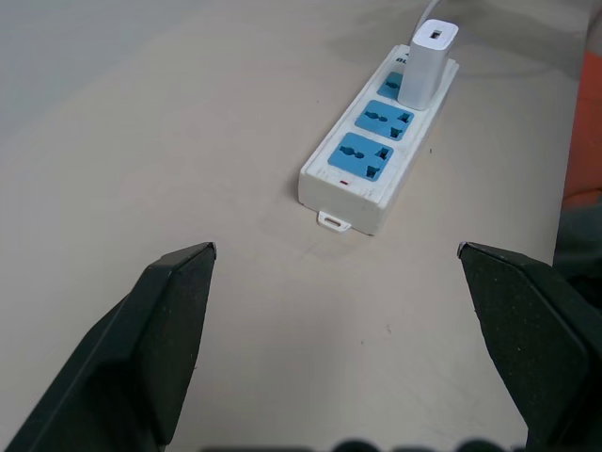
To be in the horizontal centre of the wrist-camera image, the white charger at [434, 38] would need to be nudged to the left.
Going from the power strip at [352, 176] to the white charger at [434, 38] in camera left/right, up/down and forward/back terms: 0.054 m to the right, 0.090 m up and 0.007 m forward.
